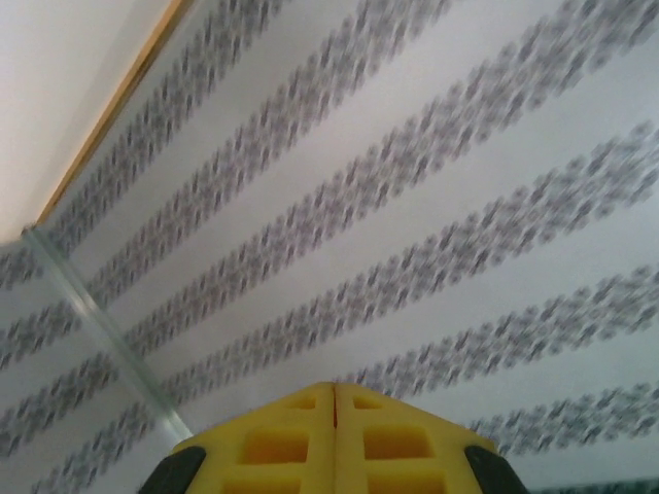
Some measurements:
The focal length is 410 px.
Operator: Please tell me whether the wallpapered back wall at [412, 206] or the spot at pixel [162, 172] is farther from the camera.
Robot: The spot at pixel [162, 172] is deeper.
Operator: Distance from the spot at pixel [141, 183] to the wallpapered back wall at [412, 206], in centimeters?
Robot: That's roughly 47 centimeters.
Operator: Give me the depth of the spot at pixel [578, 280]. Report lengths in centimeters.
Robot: 45 centimeters from the camera.
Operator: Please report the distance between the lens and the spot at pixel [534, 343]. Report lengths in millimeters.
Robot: 501 millimeters, roughly.
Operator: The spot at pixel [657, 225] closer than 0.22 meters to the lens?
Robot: no
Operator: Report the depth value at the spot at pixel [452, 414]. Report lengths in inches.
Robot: It's 23 inches away.
